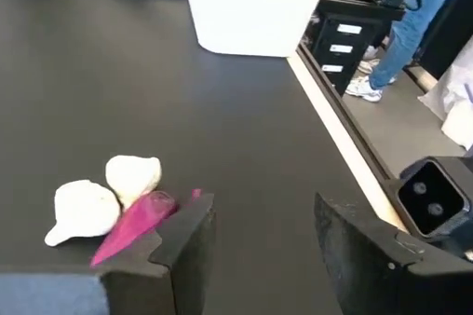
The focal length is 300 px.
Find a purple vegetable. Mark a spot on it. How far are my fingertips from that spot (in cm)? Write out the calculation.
Where the fingertips would meet: pixel (267, 205), depth ≈ 11.0 cm
Purple vegetable: pixel (133, 225), depth ≈ 16.7 cm
Ahead = object depth − fingertip depth = 16.7 − 11.0 = 5.7 cm
Right of the fingertips ≈ -6.9 cm
Down from the fingertips ≈ 2.1 cm
Distance = √(ahead² + right² + down²) = √(5.7² + (-6.9)² + 2.1²) = 9.2 cm
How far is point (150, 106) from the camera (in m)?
0.270
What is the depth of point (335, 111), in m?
0.323
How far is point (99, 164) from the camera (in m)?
0.216
